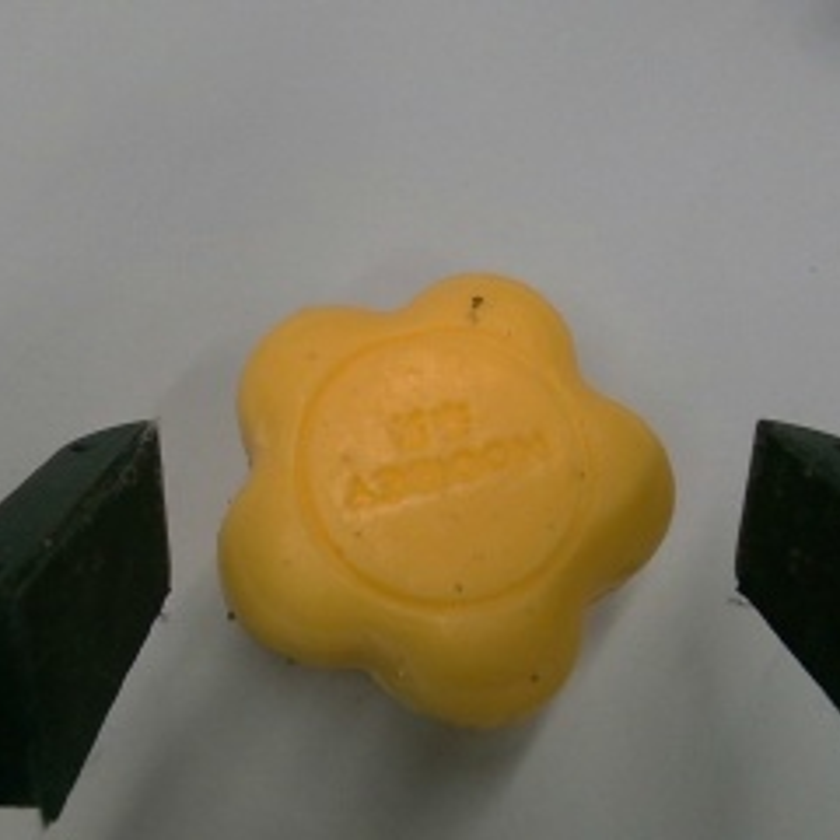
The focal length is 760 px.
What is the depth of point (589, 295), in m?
0.15
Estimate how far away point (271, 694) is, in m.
0.12
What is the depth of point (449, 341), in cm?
10.5
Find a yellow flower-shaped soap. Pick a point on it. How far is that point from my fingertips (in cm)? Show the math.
Where the fingertips would meet: at (436, 470), depth ≈ 11.4 cm
Yellow flower-shaped soap: at (446, 519), depth ≈ 9.6 cm
Ahead = object depth - fingertip depth = 9.6 - 11.4 = -1.8 cm
Right of the fingertips ≈ 0.0 cm
Down from the fingertips ≈ 0.5 cm
Total distance = √(ahead² + right² + down²) = √((-1.8)² + 0.0² + 0.5²) = 1.9 cm
